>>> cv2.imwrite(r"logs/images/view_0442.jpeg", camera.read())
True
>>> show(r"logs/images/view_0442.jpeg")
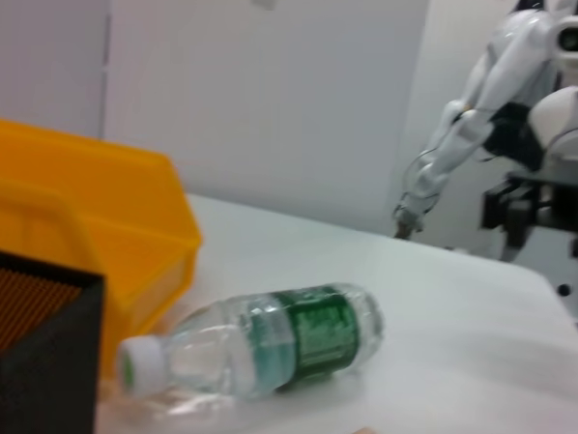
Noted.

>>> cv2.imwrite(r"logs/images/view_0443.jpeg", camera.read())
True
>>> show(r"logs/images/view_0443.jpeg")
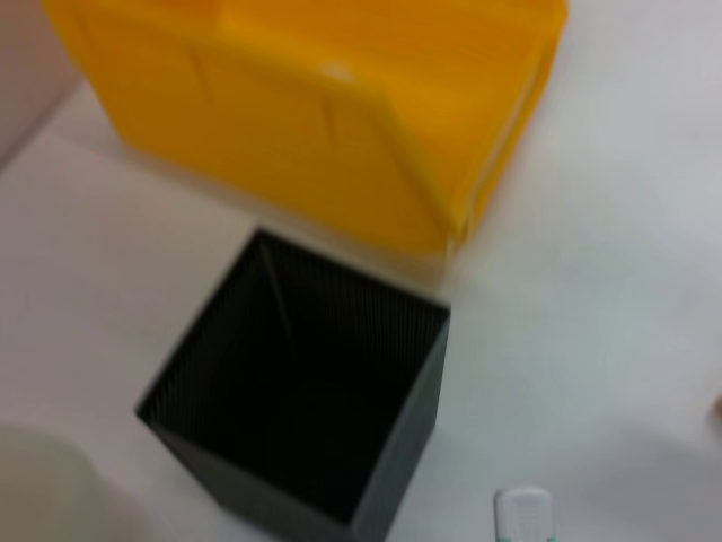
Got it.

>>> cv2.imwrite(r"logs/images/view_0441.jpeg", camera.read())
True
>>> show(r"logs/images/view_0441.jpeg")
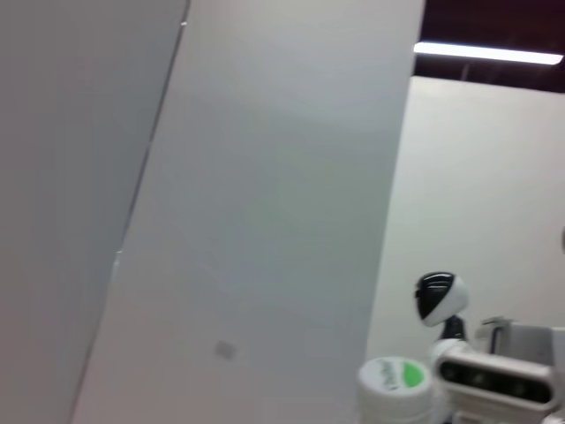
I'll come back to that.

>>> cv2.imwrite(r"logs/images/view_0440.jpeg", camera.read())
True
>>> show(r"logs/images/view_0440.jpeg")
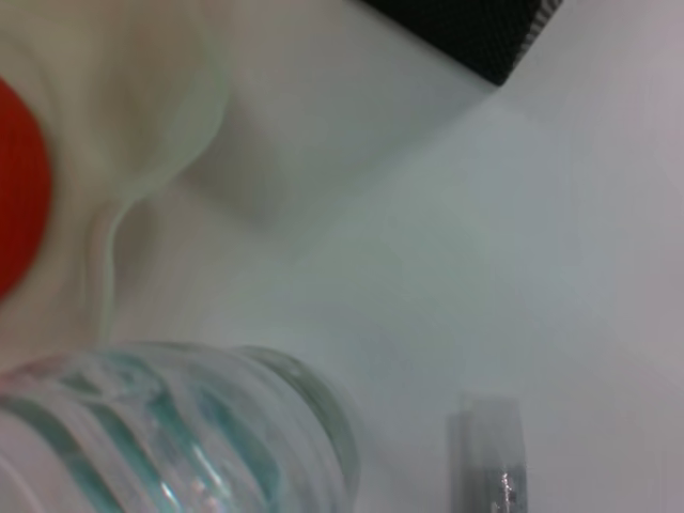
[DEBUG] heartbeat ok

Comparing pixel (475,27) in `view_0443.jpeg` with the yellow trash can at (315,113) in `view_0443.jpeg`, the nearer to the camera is the yellow trash can at (315,113) in `view_0443.jpeg`.
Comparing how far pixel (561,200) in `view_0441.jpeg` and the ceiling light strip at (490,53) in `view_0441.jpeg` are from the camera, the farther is the ceiling light strip at (490,53) in `view_0441.jpeg`.
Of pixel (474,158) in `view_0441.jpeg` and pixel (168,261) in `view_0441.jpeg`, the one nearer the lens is pixel (168,261) in `view_0441.jpeg`.
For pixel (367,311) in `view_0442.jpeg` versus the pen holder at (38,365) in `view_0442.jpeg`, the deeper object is pixel (367,311) in `view_0442.jpeg`.
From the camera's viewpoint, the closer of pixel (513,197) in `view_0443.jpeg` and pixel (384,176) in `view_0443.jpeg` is pixel (384,176) in `view_0443.jpeg`.
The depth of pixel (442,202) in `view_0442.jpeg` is 249 cm.
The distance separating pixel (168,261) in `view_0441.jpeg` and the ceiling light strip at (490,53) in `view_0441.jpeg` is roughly 347 cm.
